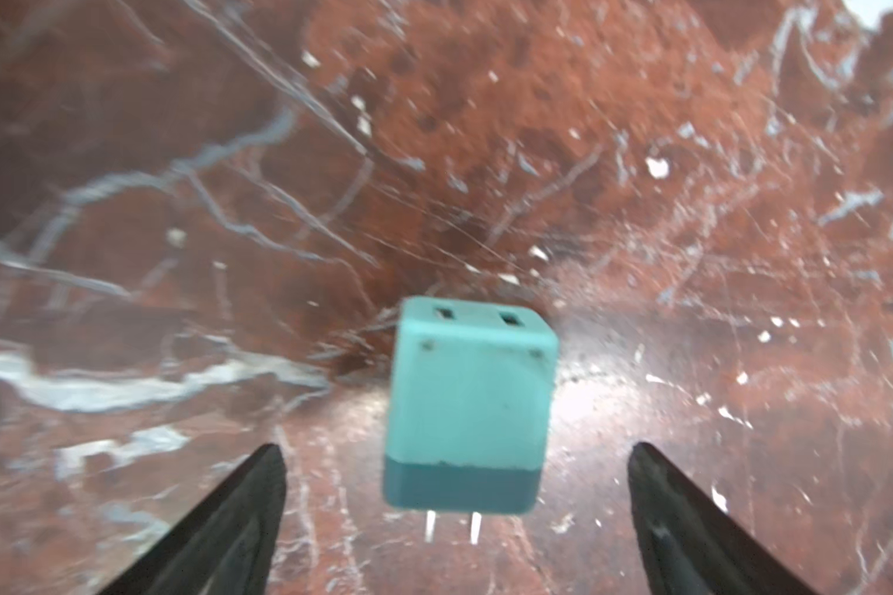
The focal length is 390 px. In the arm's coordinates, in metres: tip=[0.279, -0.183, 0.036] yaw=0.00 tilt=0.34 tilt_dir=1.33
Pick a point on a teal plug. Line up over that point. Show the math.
Teal plug: at (468, 410)
Going straight down, the gripper lands at: (452, 457)
Gap right in the picture ≈ 0.004 m
Gap up in the picture ≈ 0.011 m
Picture right, in the arm's axes = (cos(yaw), sin(yaw)) = (cos(0.00), sin(0.00)) = (1.000, 0.000)
Picture up, in the arm's axes = (-sin(yaw), cos(yaw)) = (0.000, 1.000)
Move = gap right × picture right + gap up × picture up = 0.004 × (1.000, 0.000) + 0.011 × (0.000, 1.000) = (0.004, 0.011) m
Target = tip + move = (0.279, -0.183) + (0.004, 0.011) = (0.283, -0.172) m
Length of the move = √(0.004² + 0.011²) = 0.012 m
Lined up to begin with (within 0.02 m)? 0.012 < 0.02, so yes
